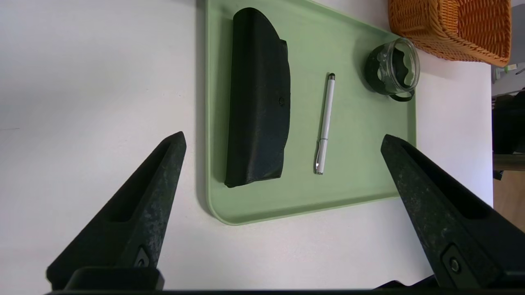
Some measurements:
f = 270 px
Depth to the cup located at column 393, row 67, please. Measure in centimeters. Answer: 39.1 cm
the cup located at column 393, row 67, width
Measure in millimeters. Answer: 85 mm
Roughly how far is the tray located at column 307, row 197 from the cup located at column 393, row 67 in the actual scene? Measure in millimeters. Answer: 235 mm
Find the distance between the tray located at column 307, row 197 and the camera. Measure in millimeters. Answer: 338 mm
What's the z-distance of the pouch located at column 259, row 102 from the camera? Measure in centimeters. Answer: 25.5 cm
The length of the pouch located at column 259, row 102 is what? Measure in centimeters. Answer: 16.6 cm
